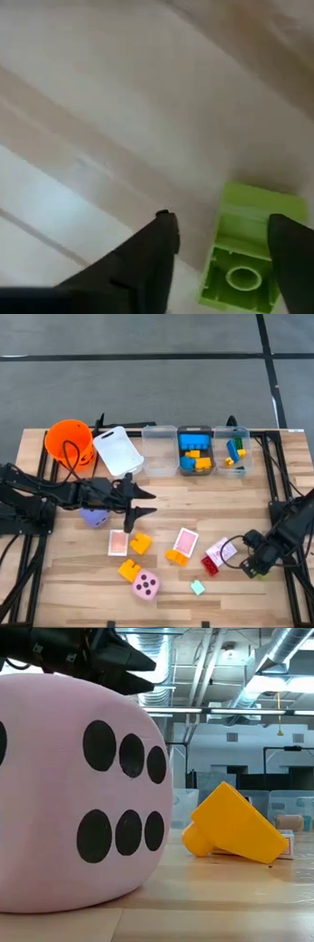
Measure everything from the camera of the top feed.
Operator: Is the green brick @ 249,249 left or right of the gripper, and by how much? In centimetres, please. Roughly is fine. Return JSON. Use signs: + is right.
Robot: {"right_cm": 1}
